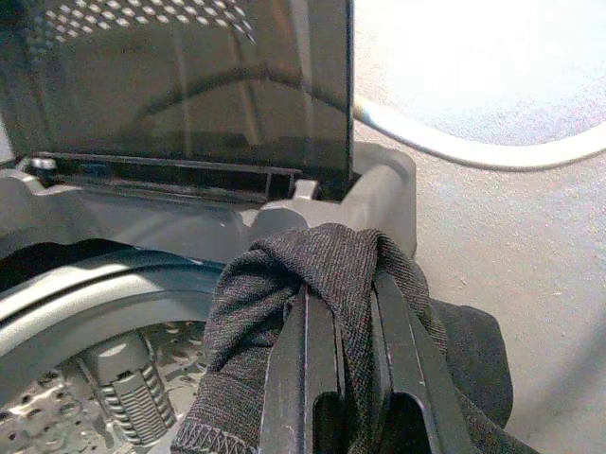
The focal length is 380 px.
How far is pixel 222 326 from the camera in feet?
0.331

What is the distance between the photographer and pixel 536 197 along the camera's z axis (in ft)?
1.372

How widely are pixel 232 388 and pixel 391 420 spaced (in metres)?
0.039

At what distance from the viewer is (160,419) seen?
559 mm

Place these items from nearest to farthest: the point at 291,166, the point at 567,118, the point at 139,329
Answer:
the point at 291,166, the point at 567,118, the point at 139,329

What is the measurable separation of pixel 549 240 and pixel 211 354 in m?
0.449

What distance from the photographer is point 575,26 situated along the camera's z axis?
353 millimetres

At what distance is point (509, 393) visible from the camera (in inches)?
5.42

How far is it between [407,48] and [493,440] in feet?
1.379

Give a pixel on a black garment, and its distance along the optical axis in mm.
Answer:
(327,260), 89 mm

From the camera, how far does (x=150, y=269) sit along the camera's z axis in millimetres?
473

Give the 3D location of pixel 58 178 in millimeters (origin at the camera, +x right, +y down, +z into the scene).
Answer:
(-277, -48, 431)

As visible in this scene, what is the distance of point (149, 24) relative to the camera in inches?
12.37

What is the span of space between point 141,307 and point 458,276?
1.361 ft

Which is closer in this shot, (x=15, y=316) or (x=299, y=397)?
(x=299, y=397)

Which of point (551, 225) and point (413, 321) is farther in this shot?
point (551, 225)

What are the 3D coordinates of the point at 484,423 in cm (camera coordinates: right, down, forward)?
(3.9, 4.4, 8.2)

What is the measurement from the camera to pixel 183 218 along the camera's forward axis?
0.358 m
